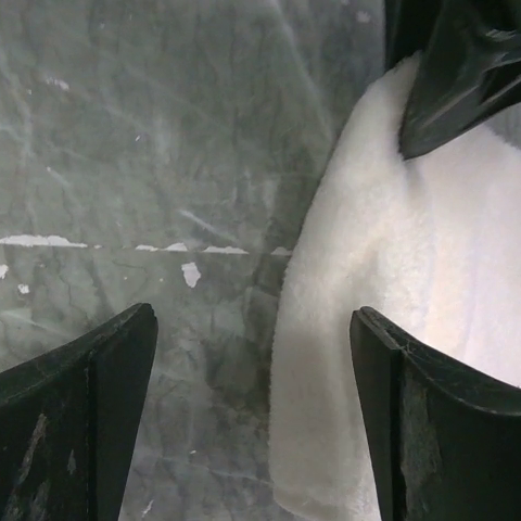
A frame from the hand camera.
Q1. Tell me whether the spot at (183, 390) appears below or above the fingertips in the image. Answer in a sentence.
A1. The spot at (183, 390) appears below the fingertips in the image.

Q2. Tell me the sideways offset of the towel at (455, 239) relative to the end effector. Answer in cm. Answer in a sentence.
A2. The left/right displacement of the towel at (455, 239) relative to the tool tip is 8.5 cm right.

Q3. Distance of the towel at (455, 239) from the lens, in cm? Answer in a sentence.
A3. The range from the camera to the towel at (455, 239) is 20.2 cm.

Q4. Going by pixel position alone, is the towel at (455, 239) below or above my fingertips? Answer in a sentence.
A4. In the photo, the towel at (455, 239) is above the fingertips.

